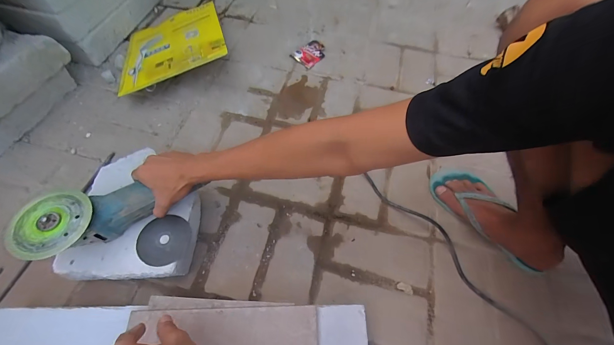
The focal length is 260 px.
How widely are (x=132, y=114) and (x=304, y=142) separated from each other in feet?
1.84

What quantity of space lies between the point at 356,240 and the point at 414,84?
1.615ft

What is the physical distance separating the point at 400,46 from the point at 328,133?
0.66 meters

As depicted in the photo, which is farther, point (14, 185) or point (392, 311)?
point (14, 185)

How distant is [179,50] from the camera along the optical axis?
67.8 centimetres

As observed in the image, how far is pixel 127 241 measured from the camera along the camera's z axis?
0.44 m

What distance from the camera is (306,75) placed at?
0.77 metres

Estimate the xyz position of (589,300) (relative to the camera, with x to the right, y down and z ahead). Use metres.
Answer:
(0.518, 0.235, 0.477)

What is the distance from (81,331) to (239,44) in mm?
783

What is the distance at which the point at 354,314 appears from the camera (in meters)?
0.40

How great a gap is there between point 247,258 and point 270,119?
0.35m

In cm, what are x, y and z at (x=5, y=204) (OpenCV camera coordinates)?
(-61.9, 6.6, 53.5)

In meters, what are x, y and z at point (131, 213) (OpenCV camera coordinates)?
(-0.285, 0.067, 0.423)

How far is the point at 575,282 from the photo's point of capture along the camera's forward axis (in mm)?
496

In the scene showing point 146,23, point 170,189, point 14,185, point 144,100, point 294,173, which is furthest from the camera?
point 146,23

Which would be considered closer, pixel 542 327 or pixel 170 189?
pixel 170 189

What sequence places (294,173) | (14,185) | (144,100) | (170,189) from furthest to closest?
(144,100)
(14,185)
(170,189)
(294,173)

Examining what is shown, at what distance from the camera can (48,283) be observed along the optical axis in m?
0.48

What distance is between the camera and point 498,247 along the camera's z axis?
0.52m

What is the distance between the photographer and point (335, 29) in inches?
34.28

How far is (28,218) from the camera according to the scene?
372mm

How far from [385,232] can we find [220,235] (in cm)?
34.2

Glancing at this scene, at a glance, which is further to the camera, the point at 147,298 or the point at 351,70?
the point at 351,70
